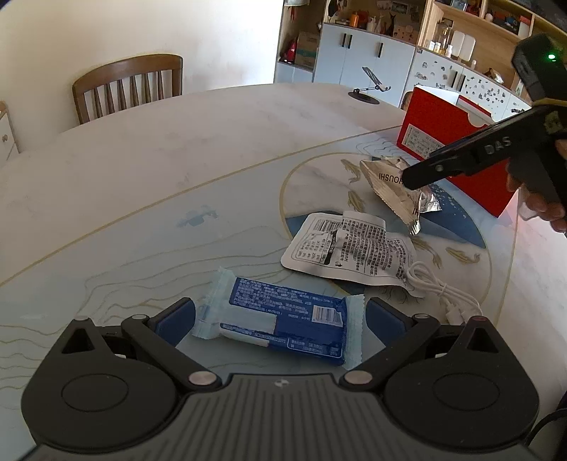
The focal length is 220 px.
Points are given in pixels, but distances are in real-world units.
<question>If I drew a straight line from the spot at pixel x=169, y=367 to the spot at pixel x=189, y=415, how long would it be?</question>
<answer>Roughly 21 millimeters.</answer>
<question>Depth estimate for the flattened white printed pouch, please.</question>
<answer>Roughly 159 millimeters.</answer>
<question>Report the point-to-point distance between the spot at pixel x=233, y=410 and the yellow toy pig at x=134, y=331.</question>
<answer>I can't find the yellow toy pig in this picture.</answer>
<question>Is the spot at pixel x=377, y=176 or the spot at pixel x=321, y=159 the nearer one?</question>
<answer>The spot at pixel x=377, y=176.</answer>
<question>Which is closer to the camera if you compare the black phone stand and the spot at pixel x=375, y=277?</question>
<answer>The spot at pixel x=375, y=277.</answer>
